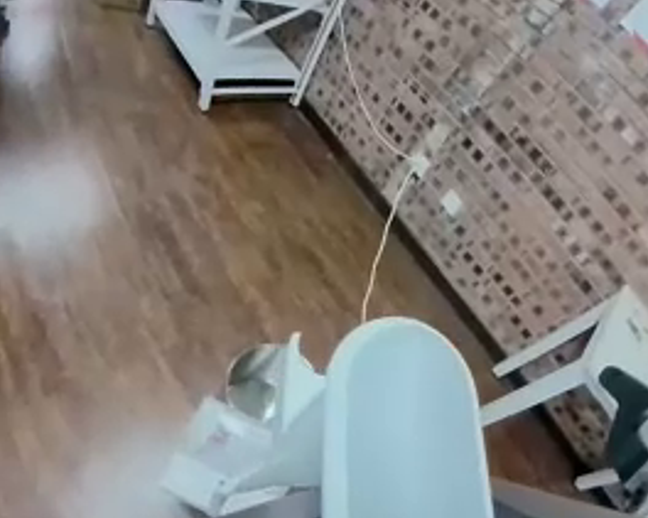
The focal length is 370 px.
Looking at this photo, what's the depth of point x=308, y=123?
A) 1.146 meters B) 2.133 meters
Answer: B
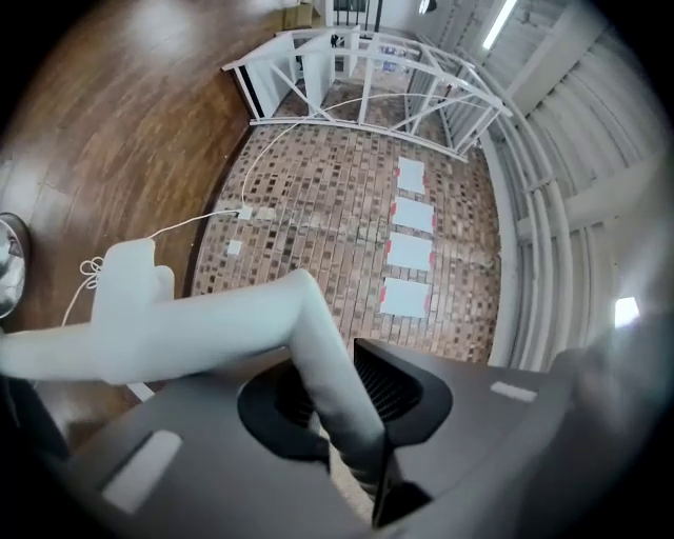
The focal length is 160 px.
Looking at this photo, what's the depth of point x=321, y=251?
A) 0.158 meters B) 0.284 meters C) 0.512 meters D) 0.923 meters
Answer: D
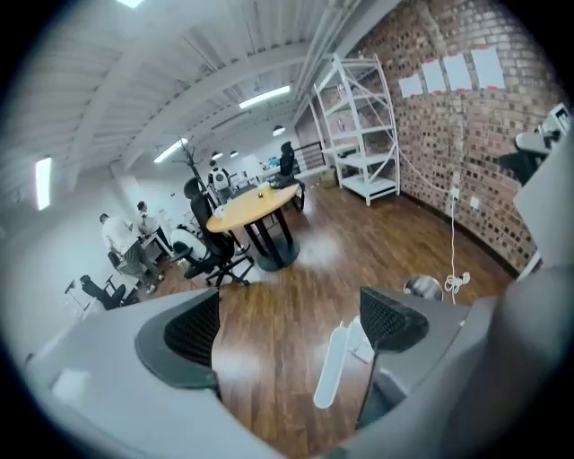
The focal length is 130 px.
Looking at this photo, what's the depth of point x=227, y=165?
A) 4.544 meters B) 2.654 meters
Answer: A
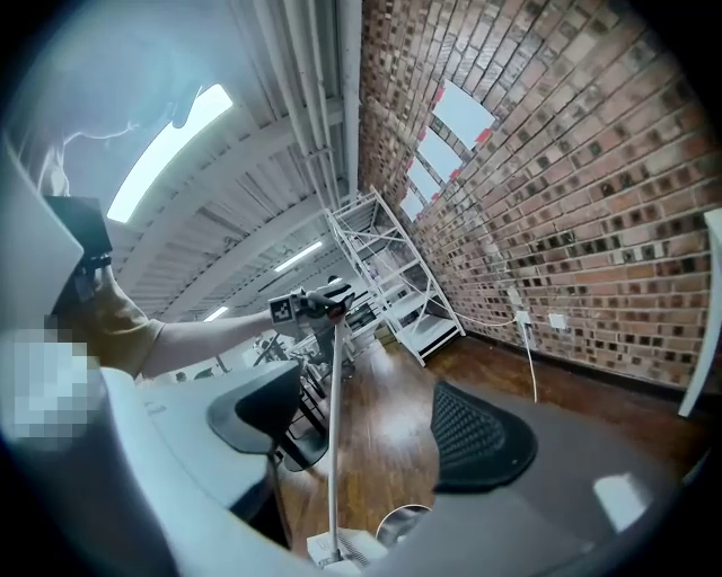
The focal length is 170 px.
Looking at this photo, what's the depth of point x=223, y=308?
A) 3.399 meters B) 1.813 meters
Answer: A
